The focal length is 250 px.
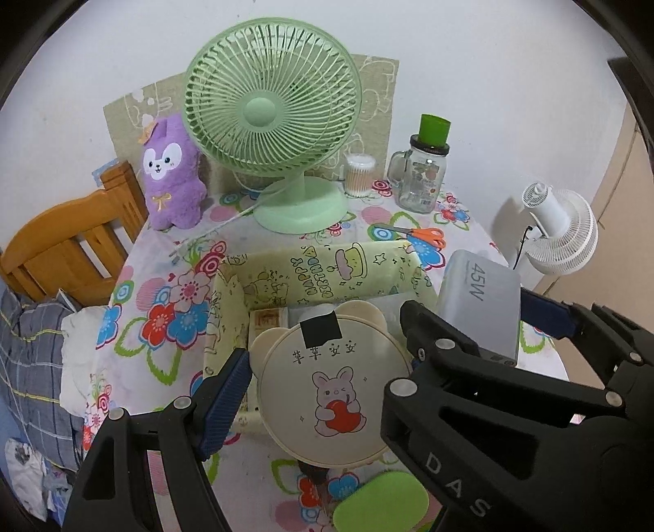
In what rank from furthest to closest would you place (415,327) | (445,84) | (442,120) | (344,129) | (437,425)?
(445,84), (442,120), (344,129), (415,327), (437,425)

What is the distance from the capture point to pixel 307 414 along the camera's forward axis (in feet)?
0.329

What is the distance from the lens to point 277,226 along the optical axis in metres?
0.401

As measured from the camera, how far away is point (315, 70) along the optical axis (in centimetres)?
17.8

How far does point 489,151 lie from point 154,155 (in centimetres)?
76.2

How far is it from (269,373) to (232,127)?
258 mm

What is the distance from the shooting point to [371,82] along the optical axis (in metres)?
0.356

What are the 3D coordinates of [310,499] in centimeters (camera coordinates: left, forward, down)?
(1.9, 17.5, 20.3)

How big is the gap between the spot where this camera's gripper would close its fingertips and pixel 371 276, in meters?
0.156

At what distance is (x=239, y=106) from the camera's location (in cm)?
20.1

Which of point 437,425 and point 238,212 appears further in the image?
point 238,212

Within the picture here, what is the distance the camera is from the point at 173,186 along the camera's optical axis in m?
0.352

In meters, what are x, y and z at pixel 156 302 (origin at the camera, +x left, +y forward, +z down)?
(0.258, 0.309, 0.024)

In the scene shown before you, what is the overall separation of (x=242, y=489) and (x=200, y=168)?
1.793 feet

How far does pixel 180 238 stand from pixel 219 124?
0.254 meters

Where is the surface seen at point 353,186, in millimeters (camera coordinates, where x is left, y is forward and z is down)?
(-46, 460, -194)

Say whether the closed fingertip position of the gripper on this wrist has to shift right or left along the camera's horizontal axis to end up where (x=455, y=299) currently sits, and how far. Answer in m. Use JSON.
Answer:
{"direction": "right", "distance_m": 0.059}

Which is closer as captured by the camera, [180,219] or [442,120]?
[442,120]

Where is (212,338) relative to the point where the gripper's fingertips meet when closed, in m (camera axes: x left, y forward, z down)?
(0.091, 0.048, 0.006)

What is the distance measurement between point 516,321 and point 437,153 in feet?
1.163

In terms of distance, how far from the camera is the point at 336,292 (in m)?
0.282

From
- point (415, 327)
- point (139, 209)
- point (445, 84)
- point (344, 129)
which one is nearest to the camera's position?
point (415, 327)

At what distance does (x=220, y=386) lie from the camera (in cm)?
8.0

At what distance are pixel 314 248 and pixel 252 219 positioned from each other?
0.242 m

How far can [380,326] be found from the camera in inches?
4.59

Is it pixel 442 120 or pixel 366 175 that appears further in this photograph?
pixel 366 175

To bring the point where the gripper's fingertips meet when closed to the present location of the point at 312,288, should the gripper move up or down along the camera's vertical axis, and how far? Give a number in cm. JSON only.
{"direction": "up", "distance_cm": 3.2}
